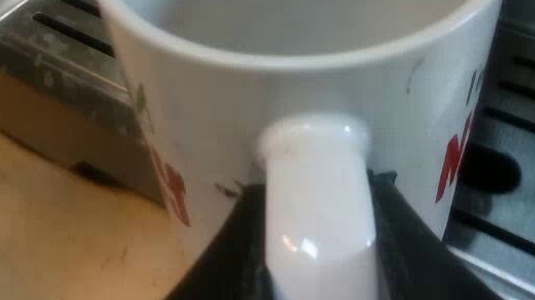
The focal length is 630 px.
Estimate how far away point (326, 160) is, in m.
0.101
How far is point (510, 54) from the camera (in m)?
0.254
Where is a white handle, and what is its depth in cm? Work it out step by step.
Location: (318, 207)
Edges: (266, 229), (373, 222)
Size in the image = sqrt((373 - 266)^2 + (229 - 222)^2) = 107 px
Real size ≈ 1.6 cm
Distance = focal length * real size / size in the image = 630 * 1.6 / 107 = 9.4 cm
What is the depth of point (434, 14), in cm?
14.9
